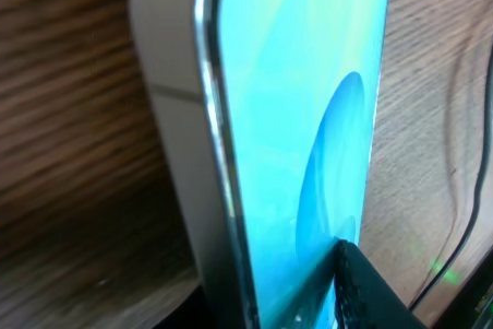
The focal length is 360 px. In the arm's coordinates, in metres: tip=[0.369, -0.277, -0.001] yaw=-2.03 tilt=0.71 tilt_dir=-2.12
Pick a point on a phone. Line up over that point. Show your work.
Phone: pixel (259, 8)
Spot straight below the gripper: (267, 230)
Gap right in the picture ≈ -0.014 m
Gap up in the picture ≈ 0.067 m
Picture right, in the arm's axes = (cos(yaw), sin(yaw)) = (cos(-2.03), sin(-2.03)) = (-0.443, -0.896)
Picture up, in the arm's axes = (-sin(yaw), cos(yaw)) = (0.896, -0.443)
Move = gap right * picture right + gap up * picture up = -0.014 * (-0.443, -0.896) + 0.067 * (0.896, -0.443) = (0.066, -0.017) m
New position = tip + move = (0.369, -0.277) + (0.066, -0.017) = (0.435, -0.294) m
Length of the move = sqrt(0.066^2 + (-0.017)^2) = 0.068 m
Lined up already (within 0.02 m)? 0.068 >= 0.02, so no
